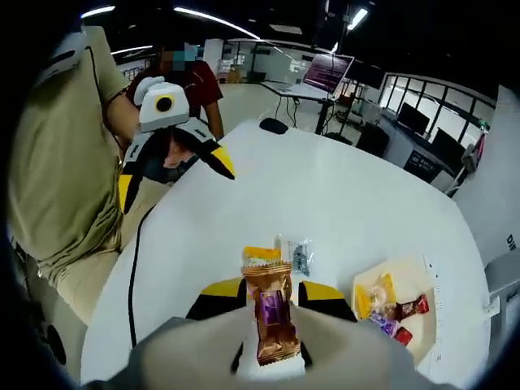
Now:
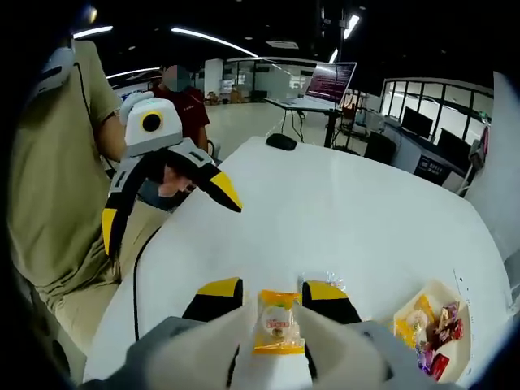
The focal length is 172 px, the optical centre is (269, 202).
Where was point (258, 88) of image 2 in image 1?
[257, 70]
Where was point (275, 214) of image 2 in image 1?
[263, 188]
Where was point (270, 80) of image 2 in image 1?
[270, 63]
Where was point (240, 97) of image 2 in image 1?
[238, 77]
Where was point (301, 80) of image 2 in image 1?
[301, 65]
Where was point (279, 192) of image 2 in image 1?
[268, 170]
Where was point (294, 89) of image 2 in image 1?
[293, 73]
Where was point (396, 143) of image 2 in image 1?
[389, 136]
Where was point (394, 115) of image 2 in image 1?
[392, 109]
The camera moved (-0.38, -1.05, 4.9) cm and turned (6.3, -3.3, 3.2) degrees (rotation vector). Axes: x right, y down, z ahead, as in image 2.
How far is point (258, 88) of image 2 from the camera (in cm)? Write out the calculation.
Match in image 1: (257, 70)
Lens distortion: too large to triangulate
Depth by eye ≈ 453.4 cm
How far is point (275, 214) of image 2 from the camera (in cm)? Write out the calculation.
Match in image 1: (263, 188)
Lens distortion: small
Corrected for the turn = (263, 188) rotated by (-6.3, 3.3, -3.2) degrees = (273, 207)
Shift in y = 207 - 214 = -7 px, too small to triangulate
Depth by eye ≈ 28.1 cm
